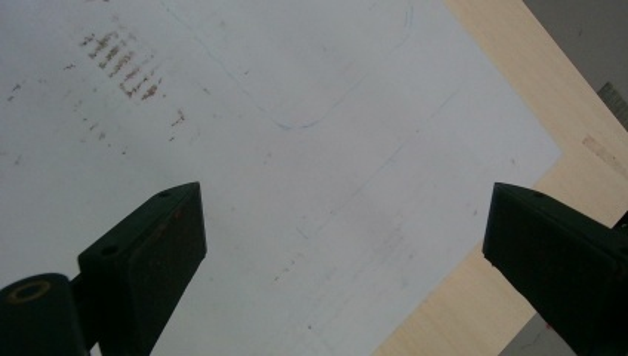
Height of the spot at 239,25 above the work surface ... 0cm
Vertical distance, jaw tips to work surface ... 19cm
